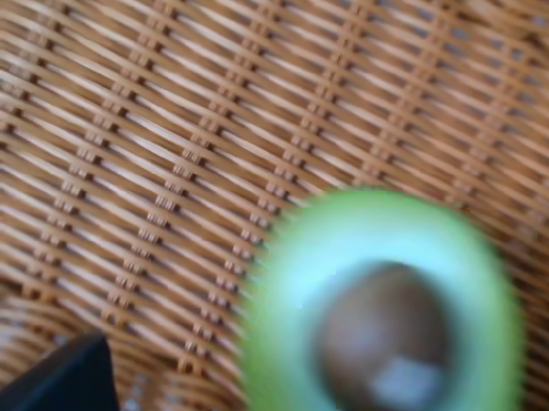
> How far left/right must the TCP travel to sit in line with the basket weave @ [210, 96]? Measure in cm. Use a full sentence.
To line the gripper up with the basket weave @ [210, 96], it needs to move 4.3 cm to the left.
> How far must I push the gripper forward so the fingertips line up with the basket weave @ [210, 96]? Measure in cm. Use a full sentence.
The axial distance from the jaws to the basket weave @ [210, 96] is 10.0 cm.
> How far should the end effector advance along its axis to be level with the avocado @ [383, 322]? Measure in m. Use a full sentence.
The along-axis distance from the fingertips to the avocado @ [383, 322] works out to 0.037 m.
